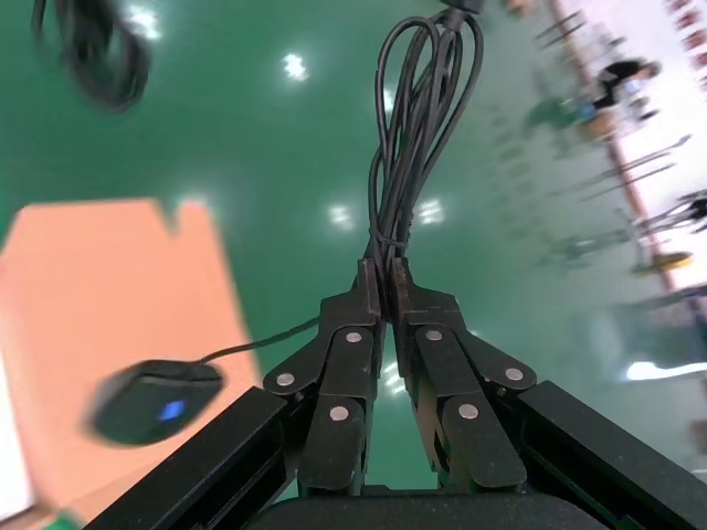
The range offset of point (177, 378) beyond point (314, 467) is 419 millimeters.
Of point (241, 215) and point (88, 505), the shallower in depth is point (88, 505).
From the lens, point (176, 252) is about 544 millimeters away.
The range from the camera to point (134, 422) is 469 millimeters.
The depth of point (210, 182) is 733 millimeters.
